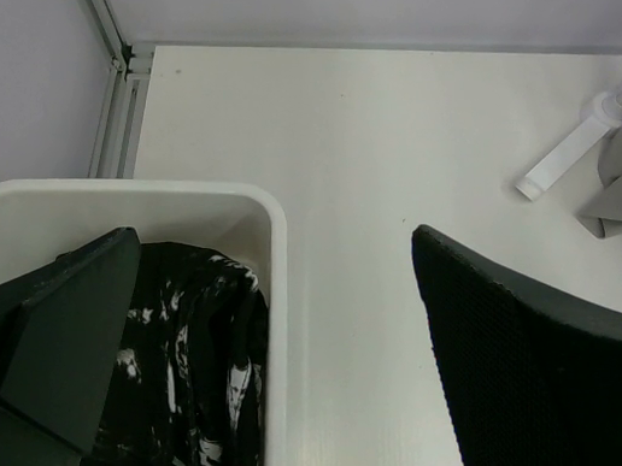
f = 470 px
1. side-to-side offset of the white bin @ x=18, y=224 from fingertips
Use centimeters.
Left 23.2 cm.
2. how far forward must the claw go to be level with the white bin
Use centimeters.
Approx. 16.1 cm.
